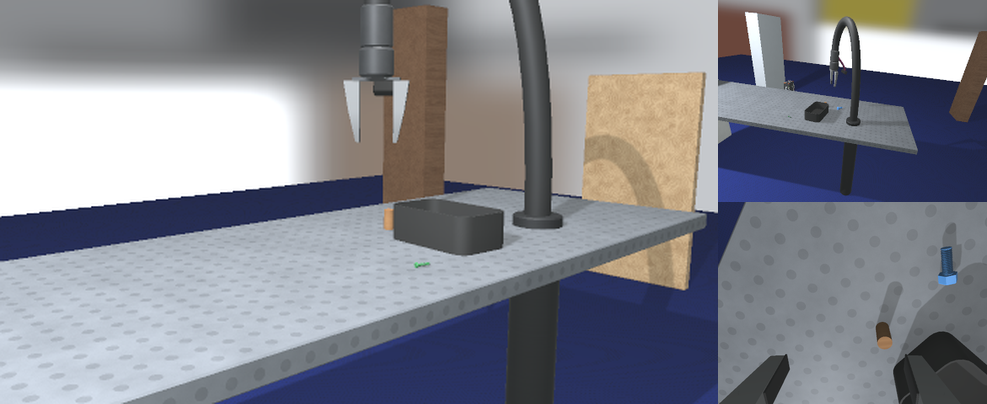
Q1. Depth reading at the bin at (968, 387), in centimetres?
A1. 30 cm

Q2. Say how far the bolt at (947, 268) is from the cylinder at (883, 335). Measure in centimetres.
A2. 10 cm

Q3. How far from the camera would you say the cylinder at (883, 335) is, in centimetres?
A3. 23 cm

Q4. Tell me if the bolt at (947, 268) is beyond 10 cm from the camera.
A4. yep

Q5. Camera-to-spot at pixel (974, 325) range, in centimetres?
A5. 26 cm

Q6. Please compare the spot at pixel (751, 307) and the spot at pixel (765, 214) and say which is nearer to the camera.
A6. the spot at pixel (765, 214)

